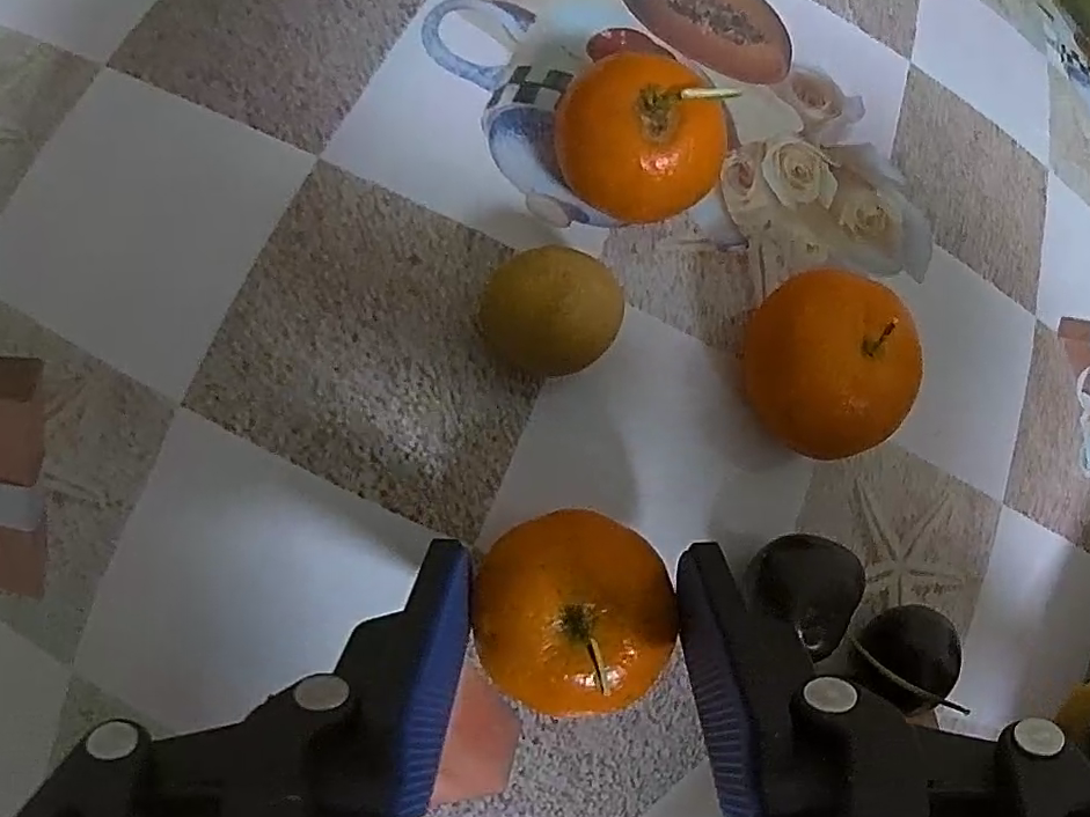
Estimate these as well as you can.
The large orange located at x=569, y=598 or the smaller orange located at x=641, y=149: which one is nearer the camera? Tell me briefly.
the large orange
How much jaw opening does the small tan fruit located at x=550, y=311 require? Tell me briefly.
2.6 cm
